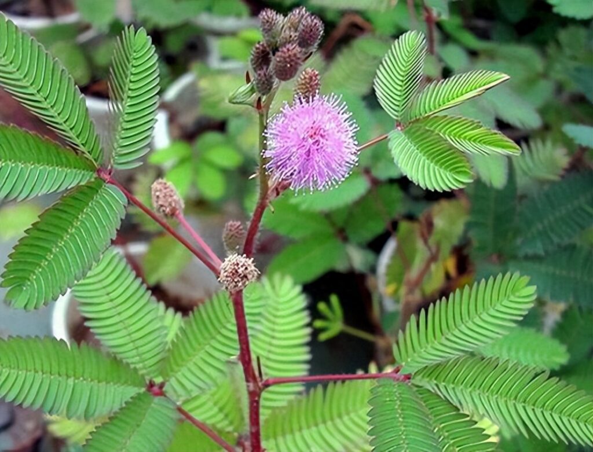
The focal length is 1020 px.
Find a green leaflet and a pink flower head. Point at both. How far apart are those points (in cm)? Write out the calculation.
Green leaflet: at (134, 96), depth ≈ 21.0 cm
Pink flower head: at (312, 143), depth ≈ 20.8 cm
Offset across the image ≈ 3.8 cm
Depth offset = 21.0 − 20.8 = 0.2 cm
Straight-line distance = √(offset across the image² + depth offset²) = √(3.8² + 0.2²) = 3.8 cm
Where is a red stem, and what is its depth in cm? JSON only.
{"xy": [334, 378], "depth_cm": 22.9}
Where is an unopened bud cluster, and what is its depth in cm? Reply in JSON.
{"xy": [283, 46], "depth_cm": 20.6}
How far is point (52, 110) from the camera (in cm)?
20.5
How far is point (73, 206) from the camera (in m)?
0.201
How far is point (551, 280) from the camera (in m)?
0.305
